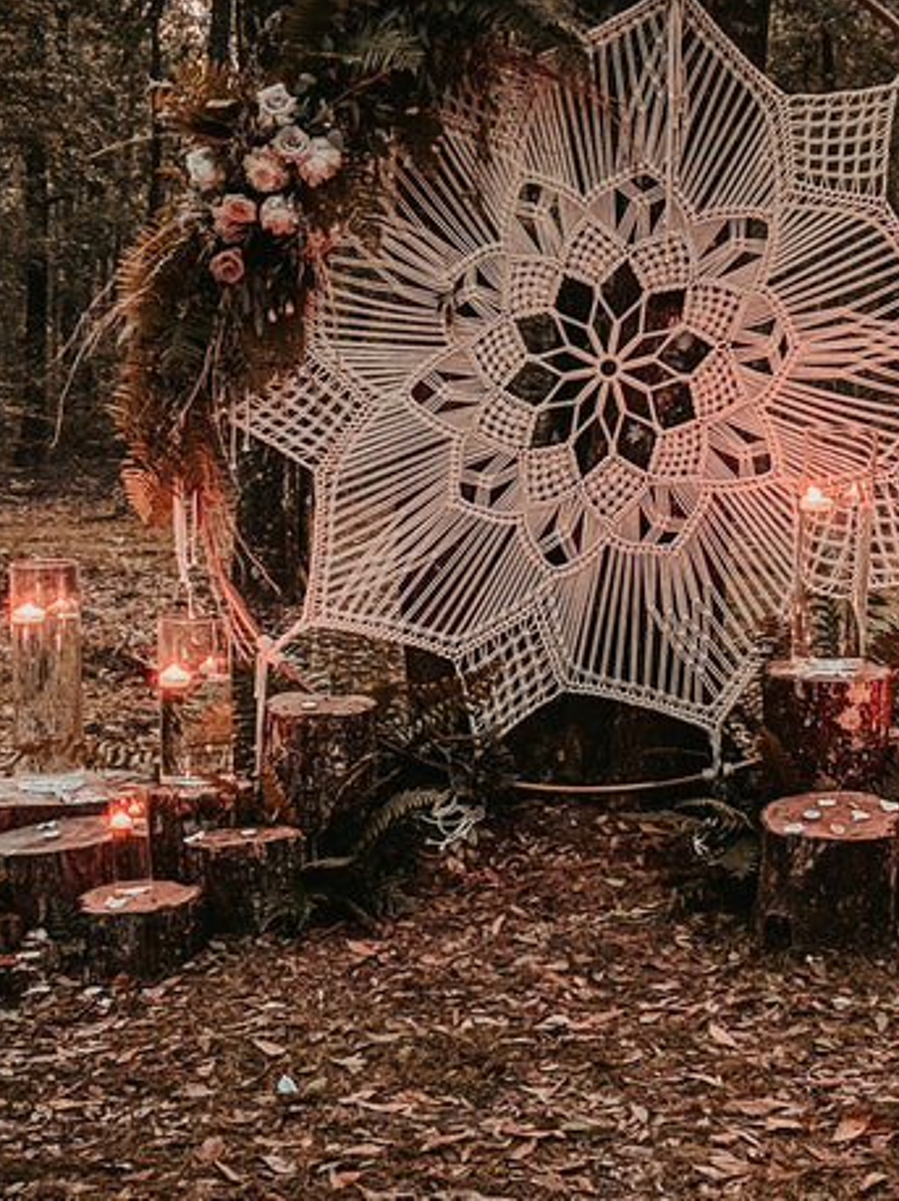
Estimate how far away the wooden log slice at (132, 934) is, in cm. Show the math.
Endpoints: (80, 925), (201, 925)
Physical size ≈ 31.5 cm
Apparent size = 201 - 80 = 121 px
Focal length ≈ 1410 px
Depth = focal length * physical size / apparent size = 1410 * 31.5 / 121 = 367.1 cm
